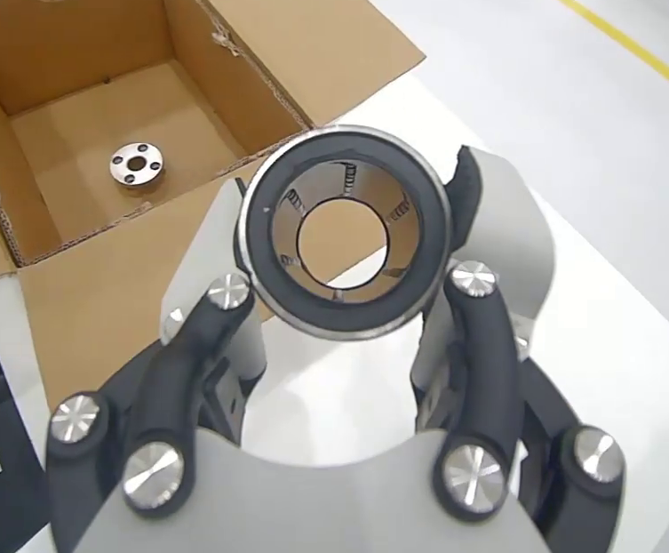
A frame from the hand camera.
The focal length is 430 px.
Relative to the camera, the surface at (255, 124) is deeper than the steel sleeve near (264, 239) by 326 mm.
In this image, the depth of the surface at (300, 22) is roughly 357 mm.
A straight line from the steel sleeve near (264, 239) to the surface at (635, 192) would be 1738 mm long.
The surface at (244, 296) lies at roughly 94 mm from the camera.
